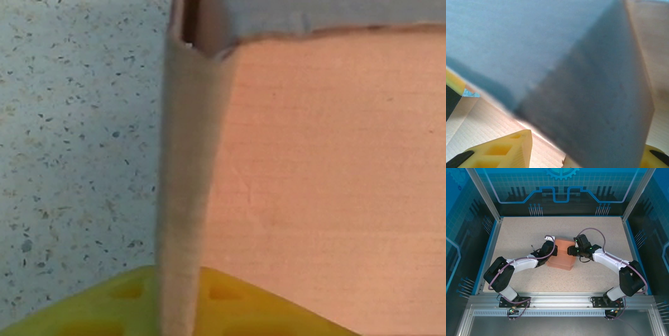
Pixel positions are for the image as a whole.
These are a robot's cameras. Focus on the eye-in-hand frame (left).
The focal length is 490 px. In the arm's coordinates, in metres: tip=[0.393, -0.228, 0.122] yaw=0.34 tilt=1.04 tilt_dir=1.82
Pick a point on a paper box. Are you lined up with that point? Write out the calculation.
Paper box: at (371, 191)
Spot straight below the gripper: (176, 294)
Offset right in the image ≈ 0.042 m
Offset up in the image ≈ 0.022 m
Image right, in the arm's axes = (cos(yaw), sin(yaw)) = (cos(0.34), sin(0.34)) = (0.943, 0.333)
Image up, in the arm's axes = (-sin(yaw), cos(yaw)) = (-0.333, 0.943)
Move = offset right · image right + offset up · image up = 0.042 · (0.943, 0.333) + 0.022 · (-0.333, 0.943) = (0.032, 0.035) m
New position = tip + move = (0.393, -0.228) + (0.032, 0.035) = (0.425, -0.193) m
Distance to move = √(0.032² + 0.035²) = 0.047 m
Lined up (within 0.02 m)? 0.047 ≥ 0.02, so no
